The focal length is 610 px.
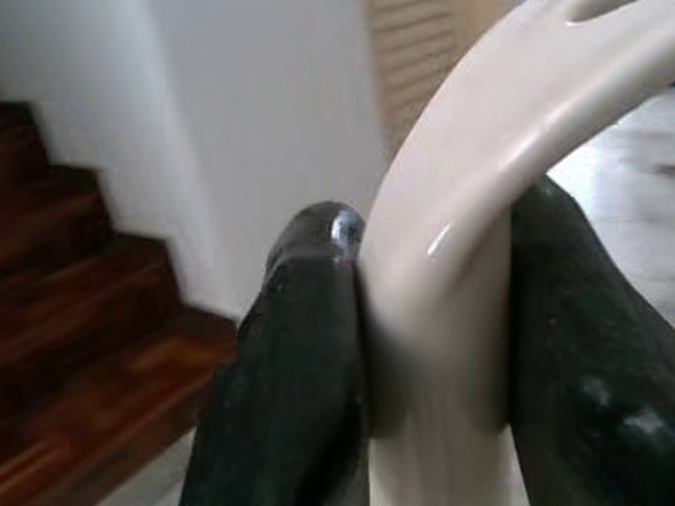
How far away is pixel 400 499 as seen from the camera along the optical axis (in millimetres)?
87

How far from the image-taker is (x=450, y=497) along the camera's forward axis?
8.5 cm

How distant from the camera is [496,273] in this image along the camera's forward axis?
66 mm

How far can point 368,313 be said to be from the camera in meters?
0.07

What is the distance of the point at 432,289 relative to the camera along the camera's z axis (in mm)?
64

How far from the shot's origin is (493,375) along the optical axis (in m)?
0.07

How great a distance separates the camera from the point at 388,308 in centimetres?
6.8
